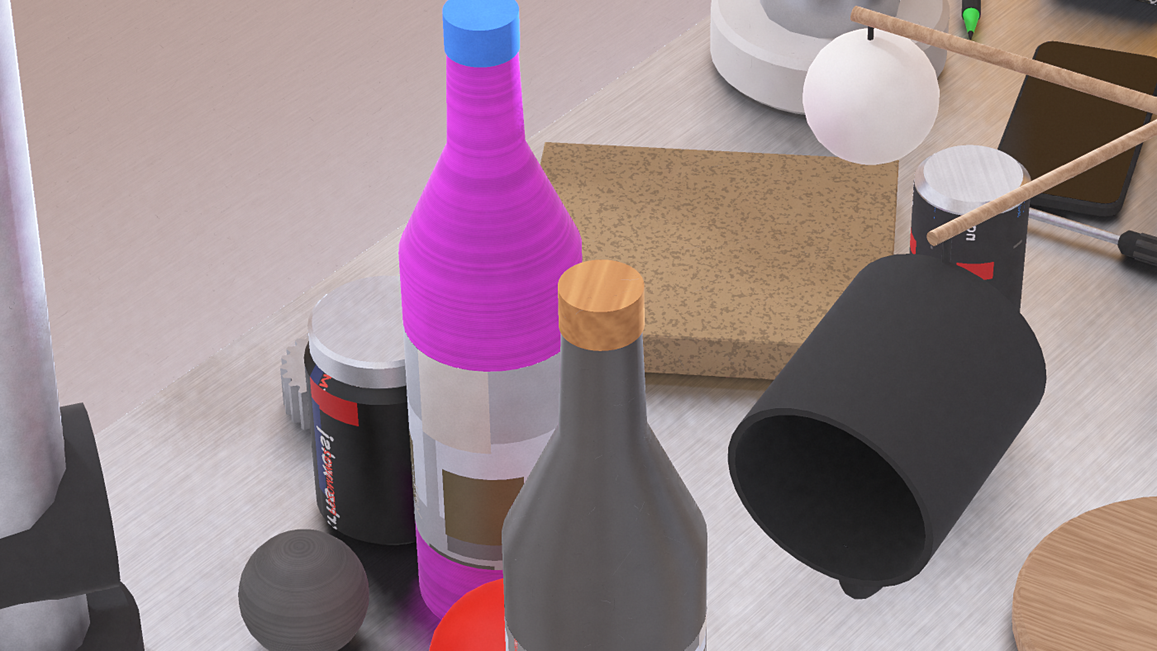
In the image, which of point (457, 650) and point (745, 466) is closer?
point (745, 466)

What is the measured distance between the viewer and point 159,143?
278.7cm

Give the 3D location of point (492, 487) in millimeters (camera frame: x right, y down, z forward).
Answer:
(-36, 69, 1332)

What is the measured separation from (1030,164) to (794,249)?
159 millimetres

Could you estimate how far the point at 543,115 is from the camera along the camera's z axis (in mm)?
2813

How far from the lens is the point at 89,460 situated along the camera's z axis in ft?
4.197

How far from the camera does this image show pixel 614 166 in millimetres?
1628

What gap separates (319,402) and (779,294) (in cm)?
26.3

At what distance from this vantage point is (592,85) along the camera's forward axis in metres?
2.850

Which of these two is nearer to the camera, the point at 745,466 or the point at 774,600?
the point at 745,466

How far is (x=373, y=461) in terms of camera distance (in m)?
1.397

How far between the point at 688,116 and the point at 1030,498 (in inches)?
13.78

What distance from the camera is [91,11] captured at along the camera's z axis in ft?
9.719

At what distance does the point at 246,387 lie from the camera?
60.09 inches

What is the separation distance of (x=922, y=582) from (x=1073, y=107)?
1.252 ft

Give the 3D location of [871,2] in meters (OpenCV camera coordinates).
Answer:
(0.157, -0.173, 1.692)

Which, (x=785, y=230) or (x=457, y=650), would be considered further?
(x=785, y=230)
